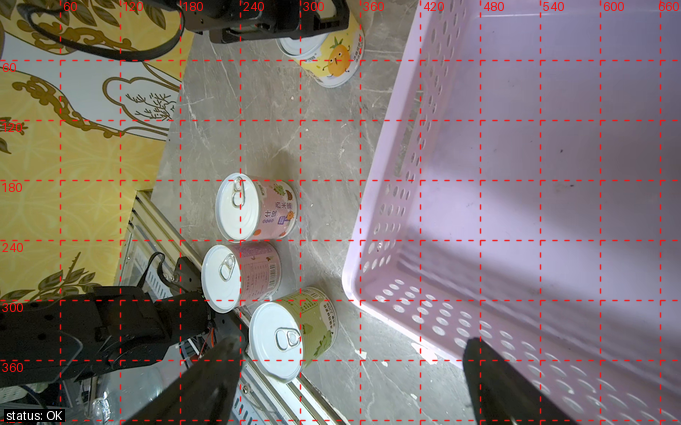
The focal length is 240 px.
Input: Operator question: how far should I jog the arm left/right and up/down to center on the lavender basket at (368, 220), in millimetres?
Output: right: 15; up: 4
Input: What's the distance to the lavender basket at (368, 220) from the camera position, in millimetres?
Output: 177
